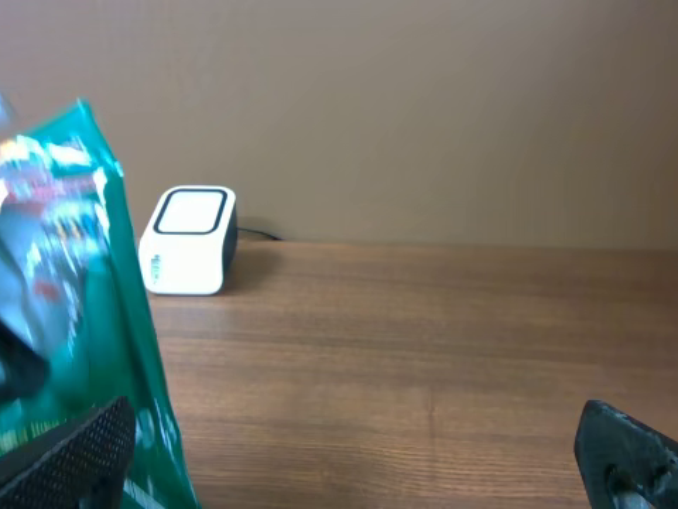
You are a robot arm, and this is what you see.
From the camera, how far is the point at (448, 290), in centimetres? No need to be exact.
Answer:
Approximately 53 centimetres
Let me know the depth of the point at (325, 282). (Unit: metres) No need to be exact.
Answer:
Approximately 0.54 metres
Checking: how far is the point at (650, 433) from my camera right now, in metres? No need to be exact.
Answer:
Approximately 0.07 metres
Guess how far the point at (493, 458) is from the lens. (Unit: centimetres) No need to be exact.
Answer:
Approximately 31 centimetres
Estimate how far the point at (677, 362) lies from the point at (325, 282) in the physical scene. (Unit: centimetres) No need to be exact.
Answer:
Approximately 36 centimetres
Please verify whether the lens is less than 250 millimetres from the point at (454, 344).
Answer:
No
